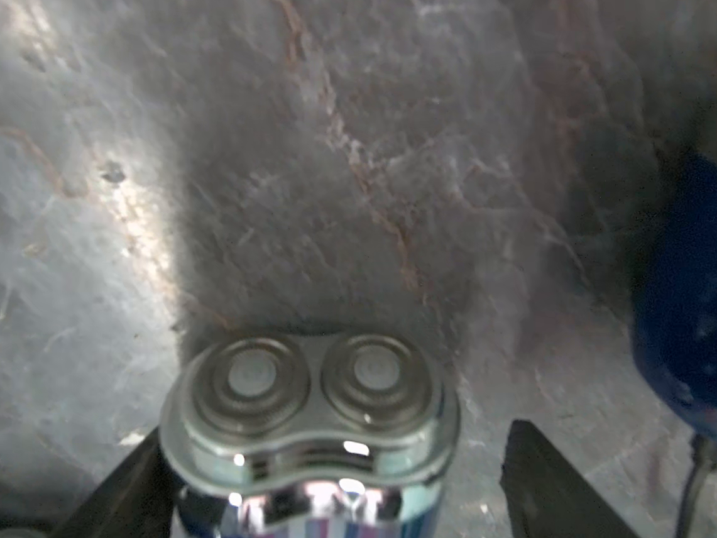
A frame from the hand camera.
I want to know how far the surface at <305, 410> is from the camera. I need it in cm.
8 cm

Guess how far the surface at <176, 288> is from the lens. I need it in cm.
9 cm

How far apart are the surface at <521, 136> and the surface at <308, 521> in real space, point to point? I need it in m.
0.08 m

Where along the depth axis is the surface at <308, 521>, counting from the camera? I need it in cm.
8 cm

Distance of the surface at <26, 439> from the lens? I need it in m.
0.10 m

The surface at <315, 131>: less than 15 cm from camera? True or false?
true

